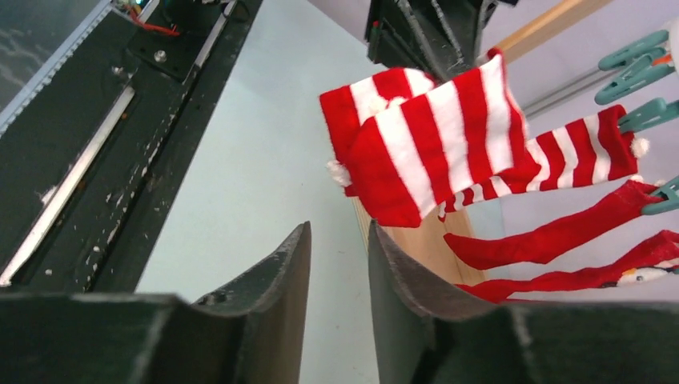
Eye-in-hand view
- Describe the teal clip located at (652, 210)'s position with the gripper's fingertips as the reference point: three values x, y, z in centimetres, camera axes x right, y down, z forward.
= (27.1, -0.1, 14.7)
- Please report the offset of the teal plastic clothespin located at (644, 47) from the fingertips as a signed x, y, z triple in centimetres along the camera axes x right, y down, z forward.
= (30.9, -16.4, 19.8)
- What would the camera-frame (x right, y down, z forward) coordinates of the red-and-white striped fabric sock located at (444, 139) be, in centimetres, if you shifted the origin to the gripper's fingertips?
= (5.8, -4.6, 4.1)
